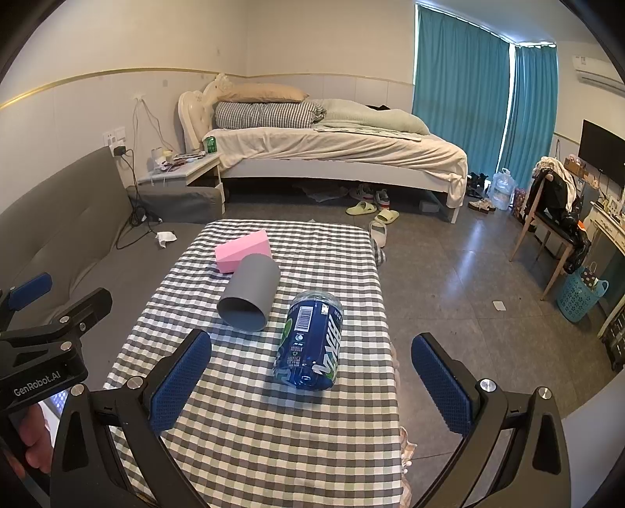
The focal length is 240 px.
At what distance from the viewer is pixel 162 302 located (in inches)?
14.07

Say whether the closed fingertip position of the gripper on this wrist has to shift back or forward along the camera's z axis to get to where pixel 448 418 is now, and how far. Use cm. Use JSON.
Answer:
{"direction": "back", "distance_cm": 6.3}

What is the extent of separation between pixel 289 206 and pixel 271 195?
0.286 meters

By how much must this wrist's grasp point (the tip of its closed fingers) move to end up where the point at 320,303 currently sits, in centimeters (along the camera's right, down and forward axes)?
(0.8, 1.2, 15.3)

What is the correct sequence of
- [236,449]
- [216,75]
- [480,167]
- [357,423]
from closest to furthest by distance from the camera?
[236,449] → [357,423] → [216,75] → [480,167]

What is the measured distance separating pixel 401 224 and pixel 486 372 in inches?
46.39

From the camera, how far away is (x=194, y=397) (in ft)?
0.780

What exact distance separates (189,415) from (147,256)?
78.4 centimetres

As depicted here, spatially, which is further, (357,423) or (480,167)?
(480,167)

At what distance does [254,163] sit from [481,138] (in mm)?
3208

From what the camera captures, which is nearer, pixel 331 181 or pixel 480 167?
pixel 331 181

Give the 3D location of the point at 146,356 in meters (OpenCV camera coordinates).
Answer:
(-0.241, 0.136, 0.271)

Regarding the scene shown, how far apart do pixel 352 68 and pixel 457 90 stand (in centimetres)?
147.1

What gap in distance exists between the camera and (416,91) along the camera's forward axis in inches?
91.39

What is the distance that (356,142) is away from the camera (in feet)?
4.834

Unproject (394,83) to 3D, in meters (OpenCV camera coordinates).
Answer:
(1.046, -2.277, 2.302)

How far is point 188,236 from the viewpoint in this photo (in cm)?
90.3

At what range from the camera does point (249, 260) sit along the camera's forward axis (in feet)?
1.145

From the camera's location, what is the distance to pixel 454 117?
2.420 meters

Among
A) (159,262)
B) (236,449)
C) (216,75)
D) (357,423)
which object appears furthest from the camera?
(216,75)

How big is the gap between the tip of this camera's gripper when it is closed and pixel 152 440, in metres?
0.100

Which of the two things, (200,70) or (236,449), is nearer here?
(236,449)

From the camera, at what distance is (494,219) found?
1.869 m

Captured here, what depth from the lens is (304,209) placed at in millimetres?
1774

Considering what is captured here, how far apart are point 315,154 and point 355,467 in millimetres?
1671

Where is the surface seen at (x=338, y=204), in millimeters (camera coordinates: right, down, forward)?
(212, -458, 1855)

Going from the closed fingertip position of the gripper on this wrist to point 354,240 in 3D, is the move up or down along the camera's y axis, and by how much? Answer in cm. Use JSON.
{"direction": "up", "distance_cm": 8.4}
